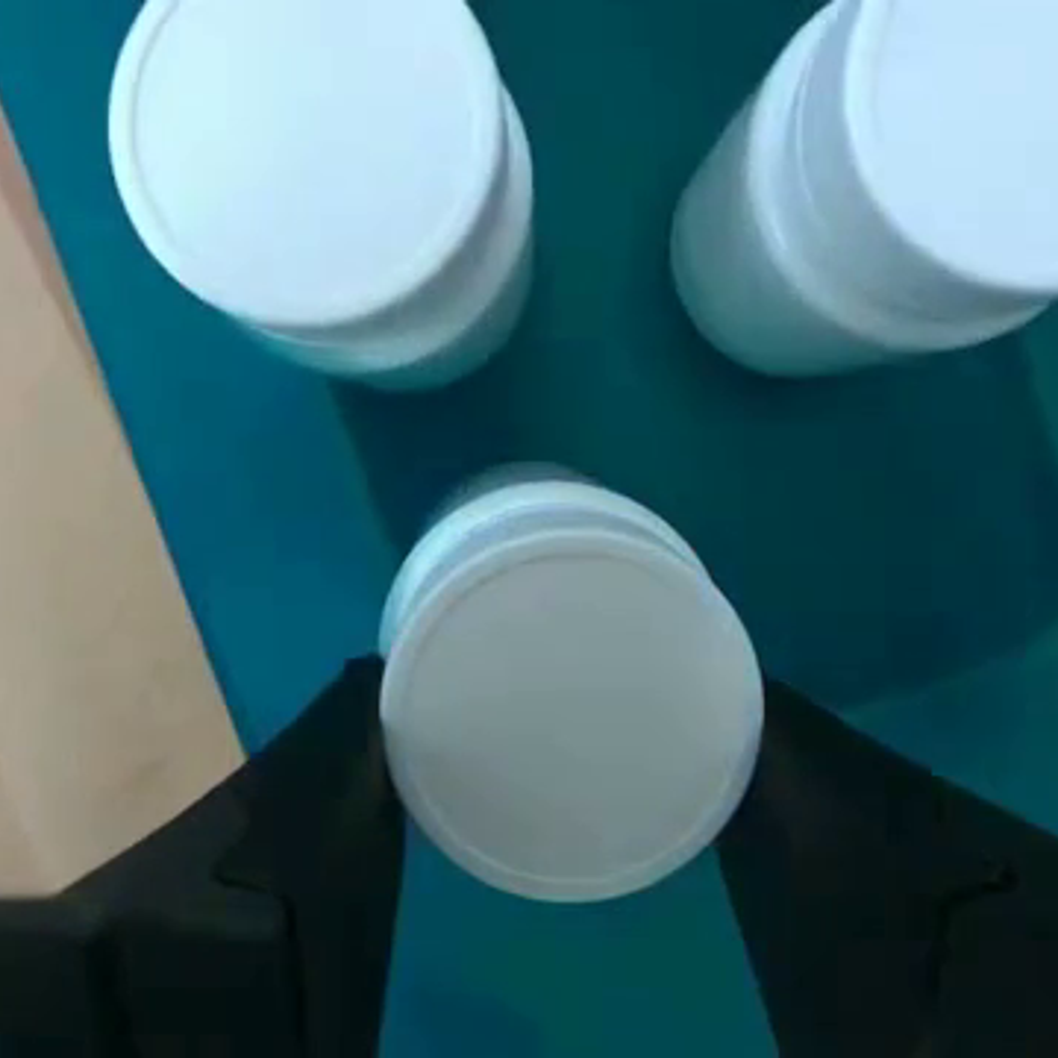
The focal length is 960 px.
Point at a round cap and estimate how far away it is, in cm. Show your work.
Location: (301, 113)
Opposite edges: (116, 164), (498, 164)
Apparent size = 498 − 116 = 382 px
Real size ≈ 3.3 cm
Depth = focal length × real size ÷ apparent size = 960 × 3.3 ÷ 382 = 8.3 cm
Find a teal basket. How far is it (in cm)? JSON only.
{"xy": [1044, 533], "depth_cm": 15.3}
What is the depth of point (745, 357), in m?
0.142
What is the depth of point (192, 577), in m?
0.160
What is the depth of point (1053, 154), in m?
0.078
